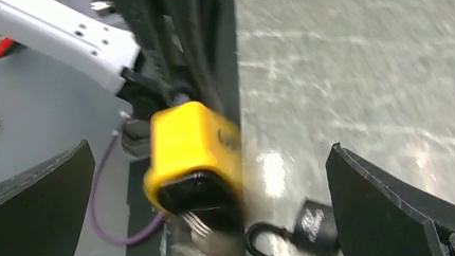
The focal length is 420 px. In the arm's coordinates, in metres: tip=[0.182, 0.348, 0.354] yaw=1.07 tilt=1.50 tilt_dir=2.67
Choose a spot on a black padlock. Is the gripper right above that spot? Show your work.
Black padlock: pixel (313, 236)
Where the gripper would land: (208, 156)
Offset right in the image ≈ -0.017 m, ignoring height (the point only appears right of the landing spot because of the viewpoint)
Offset up in the image ≈ 0.067 m, ignoring height (the point only appears below the landing spot because of the viewpoint)
Image right, in the arm's axes = (cos(yaw), sin(yaw)) = (cos(1.07), sin(1.07)) = (0.480, 0.877)
Image up, in the arm's axes = (-sin(yaw), cos(yaw)) = (-0.877, 0.480)
Move = offset right × image right + offset up × image up = -0.017 × (0.480, 0.877) + 0.067 × (-0.877, 0.480) = (-0.067, 0.017) m
New position = tip + move = (0.182, 0.348) + (-0.067, 0.017) = (0.115, 0.365) m
Distance to move = √((-0.067)² + 0.017²) = 0.069 m
Lined up (within 0.02 m)? 0.069 ≥ 0.02, so no
